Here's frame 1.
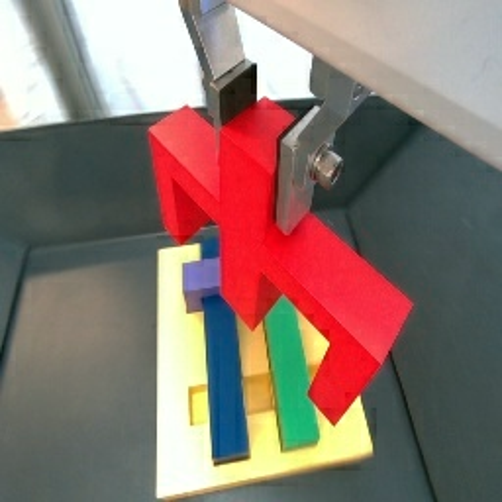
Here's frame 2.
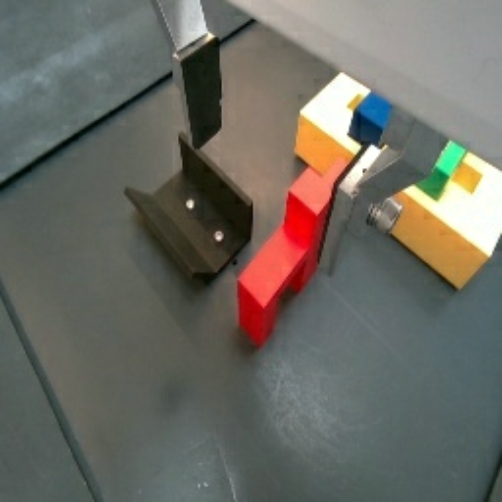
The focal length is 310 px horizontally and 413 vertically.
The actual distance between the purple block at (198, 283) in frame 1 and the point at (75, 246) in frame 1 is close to 26 cm.
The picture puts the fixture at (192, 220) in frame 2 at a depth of 36 cm.
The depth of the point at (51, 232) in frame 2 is 36 cm.
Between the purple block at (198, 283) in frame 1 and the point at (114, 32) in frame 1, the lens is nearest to the purple block at (198, 283) in frame 1.
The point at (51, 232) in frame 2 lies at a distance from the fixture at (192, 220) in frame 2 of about 17 cm.
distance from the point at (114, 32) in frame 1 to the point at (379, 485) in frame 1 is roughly 59 cm
